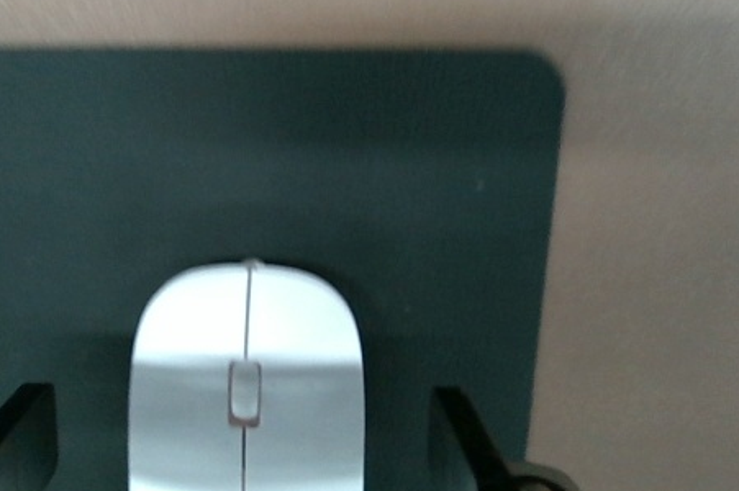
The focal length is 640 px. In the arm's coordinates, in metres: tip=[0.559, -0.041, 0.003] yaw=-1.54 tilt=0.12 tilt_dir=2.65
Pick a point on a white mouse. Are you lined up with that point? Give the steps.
White mouse: pixel (248, 413)
Spot straight below the gripper: (242, 422)
Error right in the image ≈ 0.002 m
Error up in the image ≈ 0.007 m
Image right, in the arm's axes = (cos(yaw), sin(yaw)) = (cos(-1.54), sin(-1.54)) = (0.031, -1.000)
Image up, in the arm's axes = (-sin(yaw), cos(yaw)) = (1.000, 0.031)
Move = error right * image right + error up * image up = 0.002 * (0.031, -1.000) + 0.007 * (1.000, 0.031) = (0.007, -0.002) m
Goal = tip + move = (0.559, -0.041) + (0.007, -0.002) = (0.566, -0.043) m
Length of the move = sqrt(0.007^2 + (-0.002)^2) = 0.007 m
Lined up (within 0.02 m)? 0.007 < 0.02, so yes
